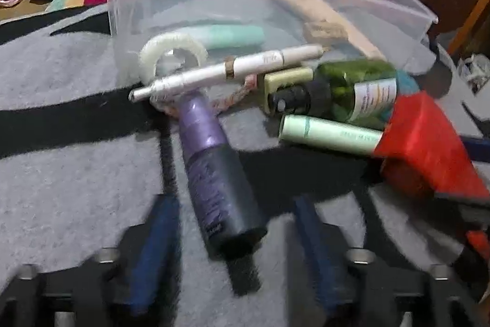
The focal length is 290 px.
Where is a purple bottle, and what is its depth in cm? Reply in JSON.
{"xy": [232, 223], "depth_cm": 11.0}
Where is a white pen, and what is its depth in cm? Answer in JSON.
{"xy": [165, 87], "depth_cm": 14.1}
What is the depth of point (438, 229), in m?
0.14
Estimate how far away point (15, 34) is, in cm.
20.8
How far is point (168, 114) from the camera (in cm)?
16.9
